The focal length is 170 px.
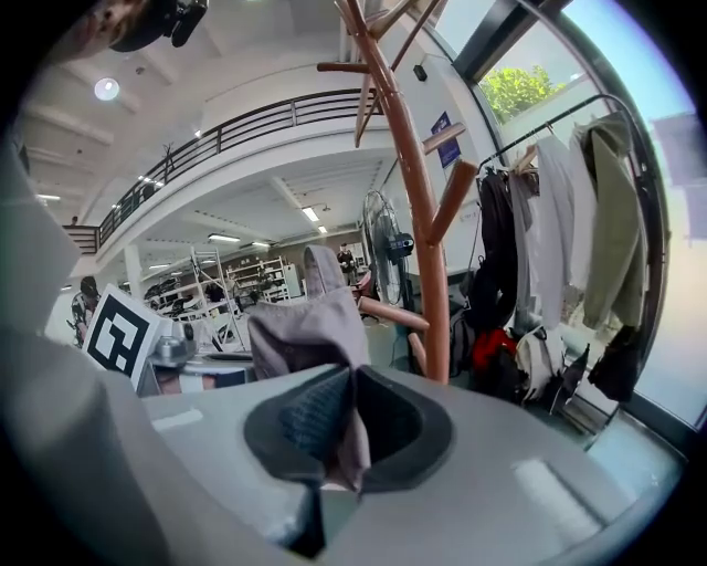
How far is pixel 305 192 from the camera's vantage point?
3142 mm

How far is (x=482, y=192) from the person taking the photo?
72.1cm

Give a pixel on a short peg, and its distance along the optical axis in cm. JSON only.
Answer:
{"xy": [387, 314], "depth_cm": 18.7}

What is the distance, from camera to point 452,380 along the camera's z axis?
1057 millimetres

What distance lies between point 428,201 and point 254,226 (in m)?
4.65

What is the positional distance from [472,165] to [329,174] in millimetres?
3242

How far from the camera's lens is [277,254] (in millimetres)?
4125

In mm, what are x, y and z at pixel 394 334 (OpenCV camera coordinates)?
(511, 649, 2081)

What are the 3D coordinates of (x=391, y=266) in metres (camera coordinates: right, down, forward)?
(0.250, -0.121, 1.135)

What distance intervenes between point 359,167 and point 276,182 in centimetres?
145.1

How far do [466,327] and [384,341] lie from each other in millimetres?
1099

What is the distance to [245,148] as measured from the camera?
5.012 feet

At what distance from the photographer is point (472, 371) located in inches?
38.48

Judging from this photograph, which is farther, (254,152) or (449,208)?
(254,152)

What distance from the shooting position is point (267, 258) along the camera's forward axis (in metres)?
4.11

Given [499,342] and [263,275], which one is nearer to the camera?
[499,342]

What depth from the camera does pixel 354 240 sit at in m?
4.23

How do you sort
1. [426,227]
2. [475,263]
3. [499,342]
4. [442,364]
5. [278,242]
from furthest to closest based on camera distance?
1. [278,242]
2. [475,263]
3. [499,342]
4. [442,364]
5. [426,227]
